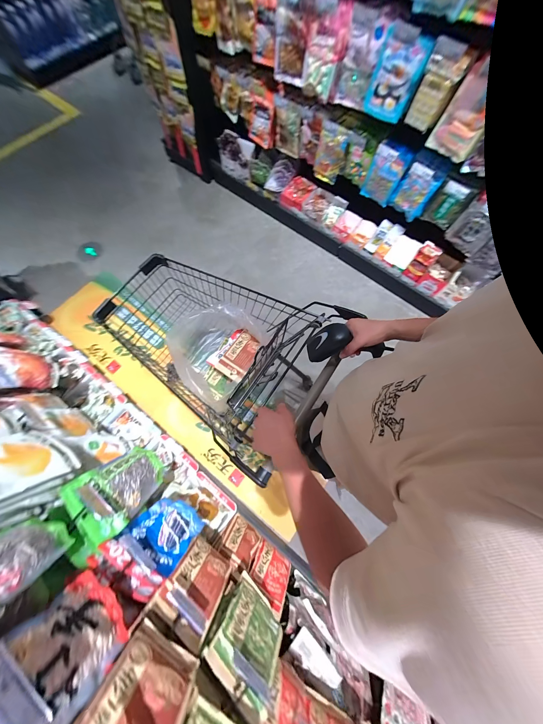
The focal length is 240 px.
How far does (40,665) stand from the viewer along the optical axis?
34.2 centimetres

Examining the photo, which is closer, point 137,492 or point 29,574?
point 29,574

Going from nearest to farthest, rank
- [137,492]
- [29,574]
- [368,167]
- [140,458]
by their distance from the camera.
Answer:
[29,574]
[137,492]
[140,458]
[368,167]

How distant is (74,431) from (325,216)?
71.44 inches

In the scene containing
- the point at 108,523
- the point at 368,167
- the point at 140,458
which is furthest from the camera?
the point at 368,167

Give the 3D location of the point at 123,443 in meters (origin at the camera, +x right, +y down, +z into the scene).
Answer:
(-0.552, 0.306, 0.880)

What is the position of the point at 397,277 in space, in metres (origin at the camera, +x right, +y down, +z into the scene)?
(0.814, -0.548, 1.524)

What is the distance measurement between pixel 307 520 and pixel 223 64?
2178 millimetres

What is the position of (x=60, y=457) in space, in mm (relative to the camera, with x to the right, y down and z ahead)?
(-530, 240, 590)

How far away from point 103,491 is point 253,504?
0.818 m

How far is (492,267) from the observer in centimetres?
120.6

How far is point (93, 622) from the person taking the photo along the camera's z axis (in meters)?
0.416

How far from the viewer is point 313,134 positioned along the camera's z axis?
52.69 inches

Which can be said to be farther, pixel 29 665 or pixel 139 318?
pixel 139 318

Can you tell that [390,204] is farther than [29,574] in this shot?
Yes

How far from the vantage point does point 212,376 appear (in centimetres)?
97.2

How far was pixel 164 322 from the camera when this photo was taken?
1.030 meters

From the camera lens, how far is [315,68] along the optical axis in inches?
41.16

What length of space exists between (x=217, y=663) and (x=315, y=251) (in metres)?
2.019

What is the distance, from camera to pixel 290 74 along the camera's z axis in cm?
122.4

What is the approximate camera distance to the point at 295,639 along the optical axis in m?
0.813

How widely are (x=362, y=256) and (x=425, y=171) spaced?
525 mm

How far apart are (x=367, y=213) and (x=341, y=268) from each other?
36.1cm
